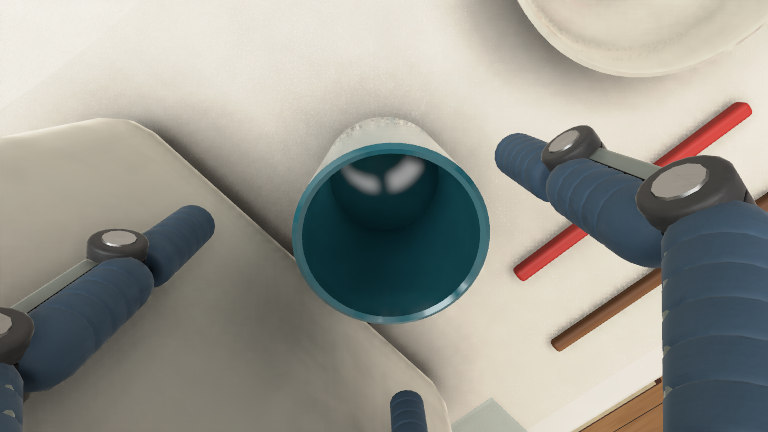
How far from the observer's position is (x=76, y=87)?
23.1cm

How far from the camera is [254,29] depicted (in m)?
0.223

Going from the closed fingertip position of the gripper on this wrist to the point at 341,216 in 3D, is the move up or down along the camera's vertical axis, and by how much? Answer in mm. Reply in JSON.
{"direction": "up", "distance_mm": 22}

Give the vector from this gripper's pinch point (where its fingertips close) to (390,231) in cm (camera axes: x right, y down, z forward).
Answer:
(0.9, -1.2, 9.3)

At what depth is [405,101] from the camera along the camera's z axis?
23.9 centimetres

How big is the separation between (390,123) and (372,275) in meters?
0.079

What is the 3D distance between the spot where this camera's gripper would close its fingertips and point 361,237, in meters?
0.078

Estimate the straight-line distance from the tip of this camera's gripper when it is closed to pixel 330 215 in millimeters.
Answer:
72

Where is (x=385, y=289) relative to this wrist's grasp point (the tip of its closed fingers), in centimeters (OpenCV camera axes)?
(0.5, 1.3, 2.9)

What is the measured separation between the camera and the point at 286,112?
0.239 m

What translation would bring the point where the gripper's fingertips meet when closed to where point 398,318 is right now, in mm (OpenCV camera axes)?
(11, 22, 9)

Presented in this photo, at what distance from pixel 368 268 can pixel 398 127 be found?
7.4 centimetres

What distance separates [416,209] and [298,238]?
0.113m

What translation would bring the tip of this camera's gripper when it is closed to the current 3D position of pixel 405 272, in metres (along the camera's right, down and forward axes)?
(0.016, 0.007, 0.042)

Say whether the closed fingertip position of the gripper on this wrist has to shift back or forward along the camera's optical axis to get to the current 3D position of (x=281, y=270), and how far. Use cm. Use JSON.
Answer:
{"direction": "forward", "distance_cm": 6.4}

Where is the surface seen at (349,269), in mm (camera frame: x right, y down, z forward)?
(-17, 27, 201)

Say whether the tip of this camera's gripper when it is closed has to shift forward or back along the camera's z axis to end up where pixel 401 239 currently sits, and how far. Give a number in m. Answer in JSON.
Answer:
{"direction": "forward", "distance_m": 0.079}

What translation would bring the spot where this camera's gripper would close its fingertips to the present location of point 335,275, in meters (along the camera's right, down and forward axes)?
(-0.018, 0.005, 0.021)

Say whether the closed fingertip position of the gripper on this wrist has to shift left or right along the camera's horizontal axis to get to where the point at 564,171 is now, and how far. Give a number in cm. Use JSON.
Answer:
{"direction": "right", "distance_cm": 5.0}

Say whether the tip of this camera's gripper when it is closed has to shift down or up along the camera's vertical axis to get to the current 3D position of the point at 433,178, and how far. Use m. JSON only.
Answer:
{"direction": "up", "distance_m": 0.046}
